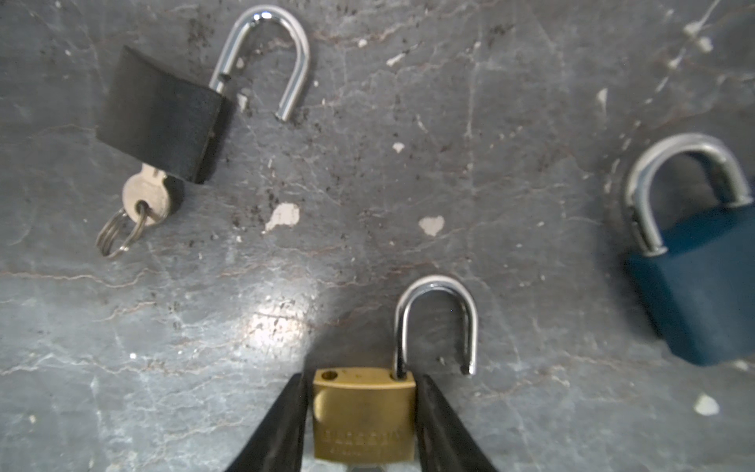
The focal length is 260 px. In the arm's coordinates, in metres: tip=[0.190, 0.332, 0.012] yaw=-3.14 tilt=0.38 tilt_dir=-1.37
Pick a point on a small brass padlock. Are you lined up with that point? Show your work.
Small brass padlock: at (365, 399)
Where the gripper would land: (358, 387)
Gap right in the picture: about 0.003 m
Gap up in the picture: about 0.003 m
Picture right, in the arm's axes = (cos(yaw), sin(yaw)) = (cos(-3.14), sin(-3.14)) = (-1.000, -0.002)
Picture up, in the arm's axes = (-sin(yaw), cos(yaw)) = (0.002, -1.000)
Move = gap right * picture right + gap up * picture up = 0.003 * (-1.000, -0.002) + 0.003 * (0.002, -1.000) = (-0.003, -0.003) m
New position = tip + move = (0.190, 0.332) + (-0.003, -0.003) = (0.187, 0.329) m
Distance to move = sqrt((-0.003)^2 + (-0.003)^2) = 0.004 m
Lined up (within 0.02 m)? 0.004 < 0.02, so yes
